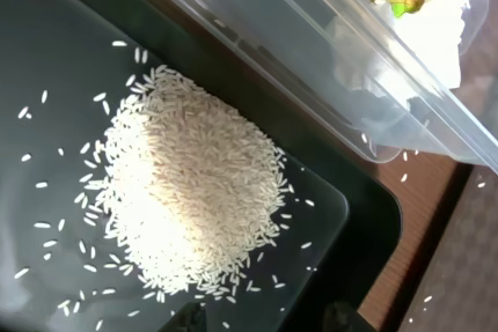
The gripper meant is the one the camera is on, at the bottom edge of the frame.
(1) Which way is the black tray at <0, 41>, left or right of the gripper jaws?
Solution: left
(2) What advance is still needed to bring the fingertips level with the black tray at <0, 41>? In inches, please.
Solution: approximately 4.3 inches
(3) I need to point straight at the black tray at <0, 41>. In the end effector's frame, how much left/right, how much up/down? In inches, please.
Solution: left: 4.6 inches and up: 2.3 inches
